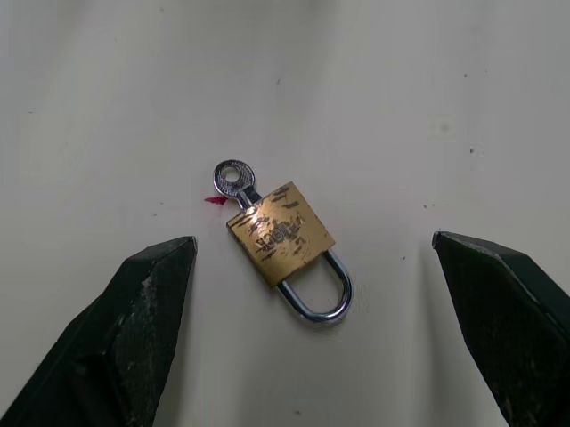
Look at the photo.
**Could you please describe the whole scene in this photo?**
A small brass-coloured padlock with a key in it lies on a pale, lightly speckled surface. There is a small red mark beside the key, and two dark gripper fingers reach in from the lower left and right.

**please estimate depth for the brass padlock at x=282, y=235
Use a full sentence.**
Along the camera's viewing axis, the brass padlock at x=282, y=235 is 3.9 in out.

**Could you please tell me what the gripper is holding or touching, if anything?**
The gripper does not appear to be holding or touching anything.

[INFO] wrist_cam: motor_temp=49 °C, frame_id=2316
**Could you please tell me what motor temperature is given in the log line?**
The motor temperature given is 49 °C.

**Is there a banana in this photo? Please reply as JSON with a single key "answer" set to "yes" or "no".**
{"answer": "no"}

